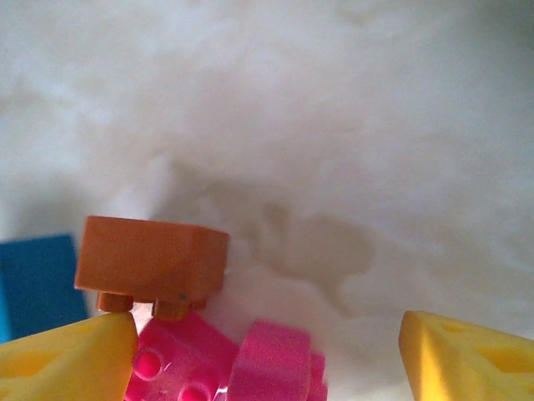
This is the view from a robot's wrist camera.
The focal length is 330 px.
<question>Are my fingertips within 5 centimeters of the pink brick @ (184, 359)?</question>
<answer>yes</answer>
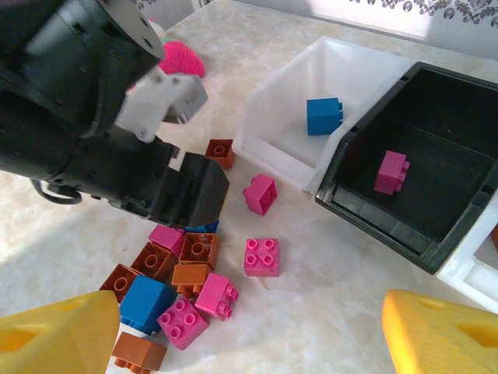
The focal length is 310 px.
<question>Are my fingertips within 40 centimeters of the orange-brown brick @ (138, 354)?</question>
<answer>yes</answer>
